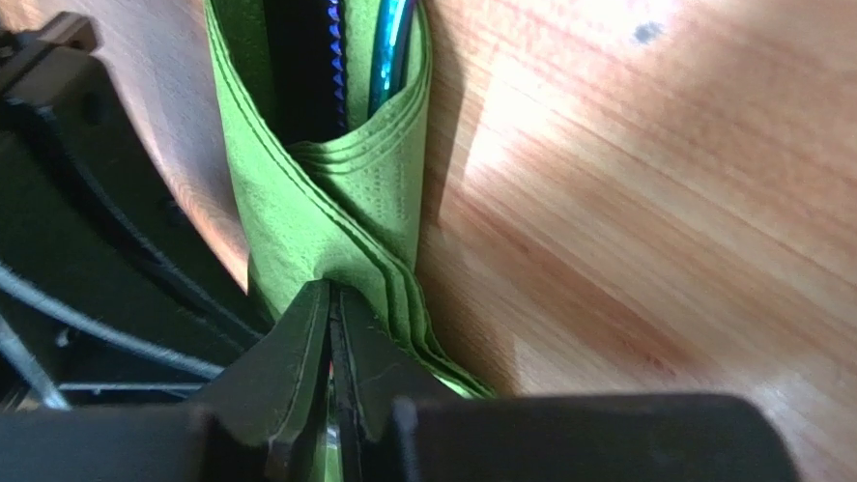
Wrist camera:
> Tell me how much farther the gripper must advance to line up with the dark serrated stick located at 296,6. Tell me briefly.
Roughly 0.5 in ahead of the tips.
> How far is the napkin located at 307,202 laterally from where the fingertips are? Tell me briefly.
0.2 in to the left, more or less.
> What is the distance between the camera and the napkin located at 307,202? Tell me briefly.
Looks like 4.6 in.
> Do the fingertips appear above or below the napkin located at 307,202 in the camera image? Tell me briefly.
The fingertips appear below the napkin located at 307,202 in the camera image.
